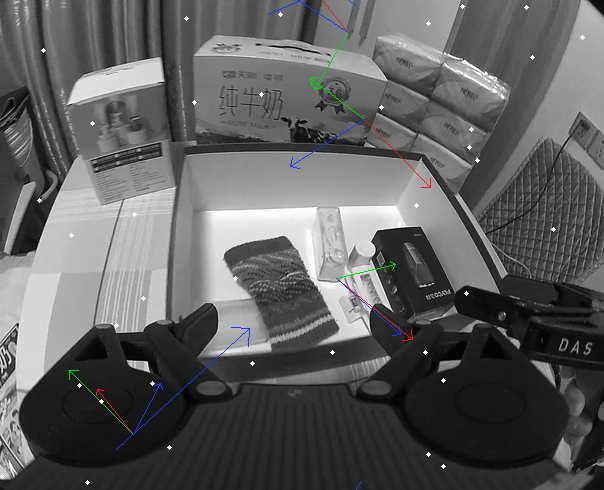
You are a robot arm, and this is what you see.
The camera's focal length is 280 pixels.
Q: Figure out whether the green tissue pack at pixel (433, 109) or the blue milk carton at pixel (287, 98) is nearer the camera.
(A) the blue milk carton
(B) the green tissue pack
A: A
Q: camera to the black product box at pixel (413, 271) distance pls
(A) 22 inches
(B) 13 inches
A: B
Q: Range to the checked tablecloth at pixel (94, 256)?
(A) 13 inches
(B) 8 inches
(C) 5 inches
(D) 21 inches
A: A
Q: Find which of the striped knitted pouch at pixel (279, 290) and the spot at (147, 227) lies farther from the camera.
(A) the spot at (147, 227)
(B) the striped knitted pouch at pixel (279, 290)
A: A
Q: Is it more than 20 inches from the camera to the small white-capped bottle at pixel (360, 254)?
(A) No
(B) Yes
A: A
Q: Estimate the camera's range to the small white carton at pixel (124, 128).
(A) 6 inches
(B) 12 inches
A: B
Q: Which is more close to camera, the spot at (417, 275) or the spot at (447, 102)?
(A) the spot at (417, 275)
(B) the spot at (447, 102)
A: A
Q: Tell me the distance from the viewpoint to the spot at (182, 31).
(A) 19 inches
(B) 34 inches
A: B
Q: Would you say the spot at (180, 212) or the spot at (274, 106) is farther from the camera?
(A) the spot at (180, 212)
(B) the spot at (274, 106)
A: B
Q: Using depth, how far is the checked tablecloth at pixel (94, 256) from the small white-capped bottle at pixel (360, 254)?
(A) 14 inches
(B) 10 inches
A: A
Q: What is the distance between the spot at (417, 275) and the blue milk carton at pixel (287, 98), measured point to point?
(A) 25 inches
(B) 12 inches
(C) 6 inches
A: B
